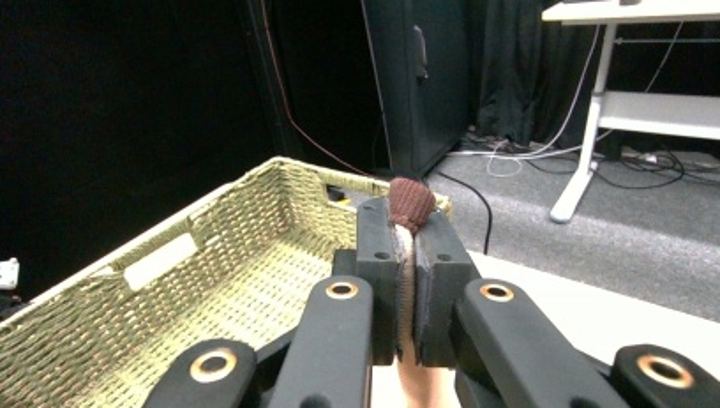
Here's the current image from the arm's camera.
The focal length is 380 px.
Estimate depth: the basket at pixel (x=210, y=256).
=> about 0.47 m
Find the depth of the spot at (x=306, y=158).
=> about 1.68 m
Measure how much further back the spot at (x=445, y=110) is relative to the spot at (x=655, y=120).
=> about 0.36 m
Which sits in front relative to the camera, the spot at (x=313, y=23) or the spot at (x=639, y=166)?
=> the spot at (x=313, y=23)
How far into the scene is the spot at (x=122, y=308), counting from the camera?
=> about 0.40 m
